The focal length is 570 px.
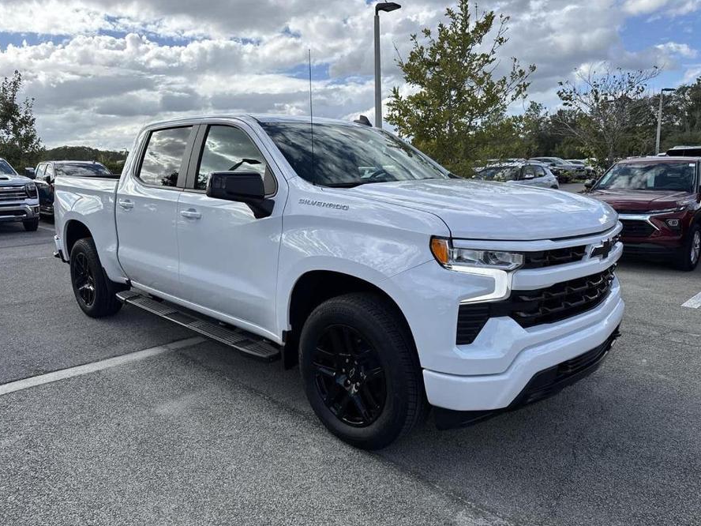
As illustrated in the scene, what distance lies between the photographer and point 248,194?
324cm

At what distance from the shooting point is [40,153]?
26.2 metres

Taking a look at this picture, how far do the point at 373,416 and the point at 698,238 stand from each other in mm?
7453

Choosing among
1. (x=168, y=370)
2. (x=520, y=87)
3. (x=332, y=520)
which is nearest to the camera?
(x=332, y=520)

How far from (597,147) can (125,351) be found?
48.3 feet

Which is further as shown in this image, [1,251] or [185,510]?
[1,251]

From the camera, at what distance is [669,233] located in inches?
310

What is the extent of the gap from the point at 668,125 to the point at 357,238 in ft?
246

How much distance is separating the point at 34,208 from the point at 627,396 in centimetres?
1335

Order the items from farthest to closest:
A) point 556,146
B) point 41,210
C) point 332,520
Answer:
point 556,146, point 41,210, point 332,520

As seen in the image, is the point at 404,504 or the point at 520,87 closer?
the point at 404,504

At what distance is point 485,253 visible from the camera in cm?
263

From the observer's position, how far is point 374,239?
289cm

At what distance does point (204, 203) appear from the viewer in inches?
154

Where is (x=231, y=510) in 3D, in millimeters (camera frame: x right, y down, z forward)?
(-544, 1133, 2626)

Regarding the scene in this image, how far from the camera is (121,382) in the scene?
4126 mm

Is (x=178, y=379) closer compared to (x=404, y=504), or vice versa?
(x=404, y=504)

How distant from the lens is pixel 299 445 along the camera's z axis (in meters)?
3.21

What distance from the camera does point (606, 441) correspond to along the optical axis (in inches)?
129

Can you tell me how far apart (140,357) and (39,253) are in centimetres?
688

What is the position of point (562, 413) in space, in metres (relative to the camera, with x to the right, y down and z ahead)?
(1.33, 0.95, 3.62)

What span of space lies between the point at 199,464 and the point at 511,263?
190 cm

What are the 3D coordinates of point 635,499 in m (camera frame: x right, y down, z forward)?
(1.34, 1.11, 2.71)
